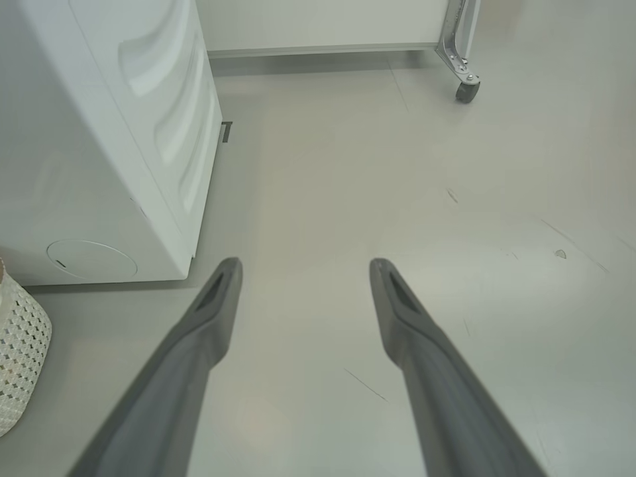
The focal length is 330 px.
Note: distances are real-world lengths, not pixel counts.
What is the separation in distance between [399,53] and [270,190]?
26.37 inches

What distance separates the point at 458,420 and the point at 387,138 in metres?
0.722

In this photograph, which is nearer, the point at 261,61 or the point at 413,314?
the point at 413,314

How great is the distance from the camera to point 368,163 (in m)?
0.676

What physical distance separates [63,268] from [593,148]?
103.0cm

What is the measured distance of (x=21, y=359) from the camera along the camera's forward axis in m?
0.352

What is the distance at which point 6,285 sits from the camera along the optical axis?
33.9 cm

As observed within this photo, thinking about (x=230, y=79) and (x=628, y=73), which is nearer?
(x=230, y=79)

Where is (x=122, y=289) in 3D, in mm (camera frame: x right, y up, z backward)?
(-302, -79, -474)

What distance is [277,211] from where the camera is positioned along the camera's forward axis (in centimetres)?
58.9

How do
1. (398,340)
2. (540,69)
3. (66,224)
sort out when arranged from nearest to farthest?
(398,340) → (66,224) → (540,69)

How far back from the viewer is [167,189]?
405 mm

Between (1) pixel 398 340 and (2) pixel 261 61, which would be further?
(2) pixel 261 61

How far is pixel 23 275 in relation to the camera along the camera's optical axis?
1.370ft

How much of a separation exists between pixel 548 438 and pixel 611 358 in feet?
0.522

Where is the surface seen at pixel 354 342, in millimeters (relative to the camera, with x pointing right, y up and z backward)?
(49, -142, -449)

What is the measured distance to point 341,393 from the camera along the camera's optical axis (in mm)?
408

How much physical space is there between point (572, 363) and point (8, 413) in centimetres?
70.5

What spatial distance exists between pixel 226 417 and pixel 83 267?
0.275 m

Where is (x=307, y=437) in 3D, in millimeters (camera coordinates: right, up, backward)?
(-12, -231, -376)

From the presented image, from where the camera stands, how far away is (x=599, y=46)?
1.065 meters

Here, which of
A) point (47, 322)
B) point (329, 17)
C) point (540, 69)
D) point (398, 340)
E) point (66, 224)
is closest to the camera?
point (398, 340)

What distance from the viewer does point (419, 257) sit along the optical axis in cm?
54.1
